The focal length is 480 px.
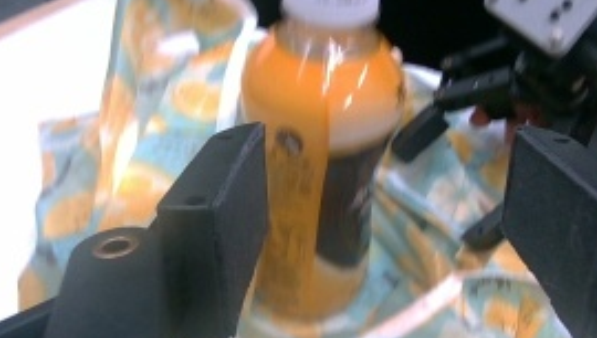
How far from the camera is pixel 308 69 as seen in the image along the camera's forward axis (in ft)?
0.505

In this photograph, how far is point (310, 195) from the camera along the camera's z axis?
17.8 cm

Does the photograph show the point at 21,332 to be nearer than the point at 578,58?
Yes

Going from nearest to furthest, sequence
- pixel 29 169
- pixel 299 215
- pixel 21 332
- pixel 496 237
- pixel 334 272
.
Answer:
1. pixel 21 332
2. pixel 299 215
3. pixel 334 272
4. pixel 496 237
5. pixel 29 169

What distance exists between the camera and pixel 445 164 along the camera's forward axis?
0.319 metres

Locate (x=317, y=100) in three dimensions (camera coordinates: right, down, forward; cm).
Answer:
(0.6, -2.2, 15.4)

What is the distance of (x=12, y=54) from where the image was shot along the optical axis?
41.4cm

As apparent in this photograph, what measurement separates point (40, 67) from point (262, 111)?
30.8cm

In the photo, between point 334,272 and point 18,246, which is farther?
point 18,246

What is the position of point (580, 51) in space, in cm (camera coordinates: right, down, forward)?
(13.5, -5.6, 21.6)

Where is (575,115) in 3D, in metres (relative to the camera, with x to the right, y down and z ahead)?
(0.149, -0.029, 0.242)

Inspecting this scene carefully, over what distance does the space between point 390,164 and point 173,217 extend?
0.251 m

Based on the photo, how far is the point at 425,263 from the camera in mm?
257

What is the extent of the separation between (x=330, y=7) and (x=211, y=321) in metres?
0.099

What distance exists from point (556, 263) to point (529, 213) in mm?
14

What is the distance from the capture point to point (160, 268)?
2.79 inches

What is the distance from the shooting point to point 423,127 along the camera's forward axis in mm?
302

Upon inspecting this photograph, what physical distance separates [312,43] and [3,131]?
0.274 meters

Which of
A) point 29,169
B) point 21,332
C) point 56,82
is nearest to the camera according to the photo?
point 21,332

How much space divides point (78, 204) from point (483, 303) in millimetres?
217

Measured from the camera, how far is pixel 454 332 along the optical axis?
22.4 cm

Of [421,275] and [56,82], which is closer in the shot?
[421,275]

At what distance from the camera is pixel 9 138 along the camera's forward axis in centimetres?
33.6
